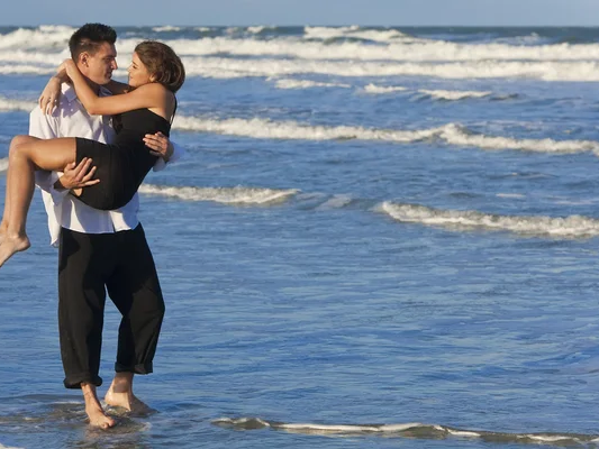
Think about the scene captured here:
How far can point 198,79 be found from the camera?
6231 centimetres

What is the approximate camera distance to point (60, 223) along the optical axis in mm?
10263

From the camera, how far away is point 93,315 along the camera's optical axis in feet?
33.7

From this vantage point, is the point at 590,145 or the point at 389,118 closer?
the point at 590,145

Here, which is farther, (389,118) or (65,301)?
(389,118)

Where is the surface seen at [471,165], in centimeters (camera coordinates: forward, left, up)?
(2868, -202, 69)

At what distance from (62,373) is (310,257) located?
6.10 m

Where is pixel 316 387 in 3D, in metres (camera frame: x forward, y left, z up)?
(11.52, -0.08, -0.77)

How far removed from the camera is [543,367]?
12.2 m

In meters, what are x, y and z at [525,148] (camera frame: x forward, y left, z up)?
(31.52, -2.91, 0.98)

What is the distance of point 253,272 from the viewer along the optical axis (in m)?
17.0

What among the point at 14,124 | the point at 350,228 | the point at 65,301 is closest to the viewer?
the point at 65,301

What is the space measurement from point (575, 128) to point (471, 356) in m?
23.1

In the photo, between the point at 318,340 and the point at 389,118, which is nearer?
the point at 318,340

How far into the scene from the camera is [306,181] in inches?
1033

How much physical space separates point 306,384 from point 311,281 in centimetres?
480

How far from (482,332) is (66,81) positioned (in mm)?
4032

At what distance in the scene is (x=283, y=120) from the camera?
38.8m

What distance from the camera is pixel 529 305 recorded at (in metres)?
15.0

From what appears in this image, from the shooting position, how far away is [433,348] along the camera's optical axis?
42.4 feet

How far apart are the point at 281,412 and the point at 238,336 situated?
2.72 meters

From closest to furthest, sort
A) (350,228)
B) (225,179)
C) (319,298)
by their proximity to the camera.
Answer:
(319,298) < (350,228) < (225,179)

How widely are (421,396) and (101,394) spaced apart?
1543 millimetres
